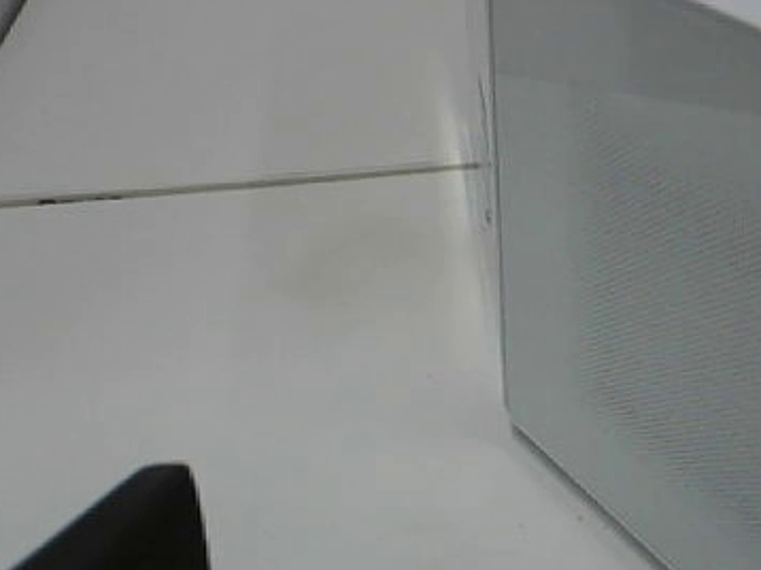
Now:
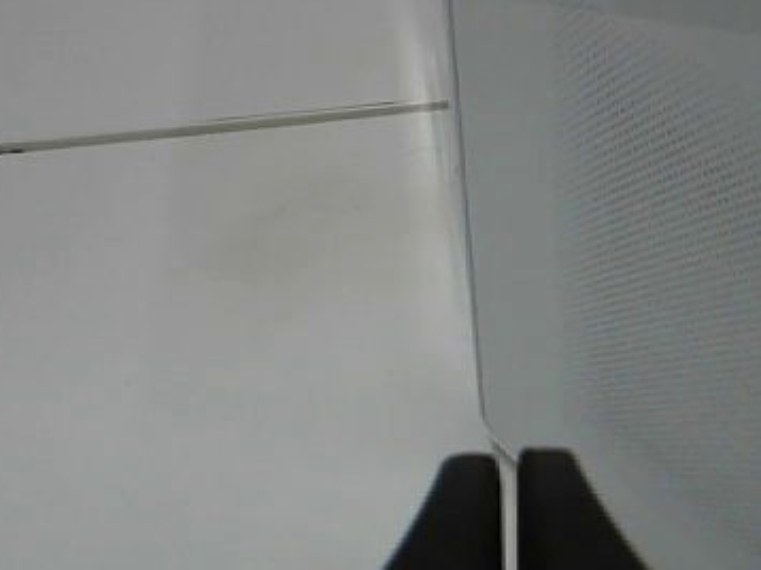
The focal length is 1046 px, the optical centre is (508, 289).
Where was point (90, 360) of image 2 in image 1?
[185, 365]
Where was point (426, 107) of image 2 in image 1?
[460, 167]
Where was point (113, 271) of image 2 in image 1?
[201, 295]
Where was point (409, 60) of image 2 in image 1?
[445, 128]
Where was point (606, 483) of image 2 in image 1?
[604, 456]
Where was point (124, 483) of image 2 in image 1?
[216, 460]
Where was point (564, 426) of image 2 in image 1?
[572, 411]
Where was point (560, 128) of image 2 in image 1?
[572, 176]
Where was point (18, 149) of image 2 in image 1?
[117, 196]
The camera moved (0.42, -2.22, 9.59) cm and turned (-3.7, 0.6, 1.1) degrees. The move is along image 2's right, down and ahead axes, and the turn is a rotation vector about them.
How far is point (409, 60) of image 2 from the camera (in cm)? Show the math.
Match in image 1: (445, 128)
Lens distortion: small
With the camera's turn undone = (445, 128) rotated by (3.7, -0.6, -1.1) degrees = (429, 59)
Parallax in x = 429 - 409 = 20 px
Pixels from centre = 429 - 508 = -79 px
Depth = (focal length × move right - pixels from centre × move ahead) / parallax = (1046 × 0.42 - (-79) × 9.59) / 20 = (439.32 - (-757.61)) / 20 = 1196.93 / 20 = 59.8 cm
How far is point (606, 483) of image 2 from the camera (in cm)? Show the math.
Match in image 1: (604, 456)
Lens distortion: small
With the camera's turn undone = (604, 456) rotated by (3.7, -0.6, -1.1) degrees = (595, 385)
Parallax in y = 385 - 483 = -98 px
Pixels from centre = 385 - 289 = 96 px
Depth = (focal length × move down - pixels from centre × move ahead) / parallax = (1046 × (-2.22) - 96 × 9.59) / (-98) = (-2322.12 - 920.64) / (-98) = -3242.76 / (-98) = 33.1 cm
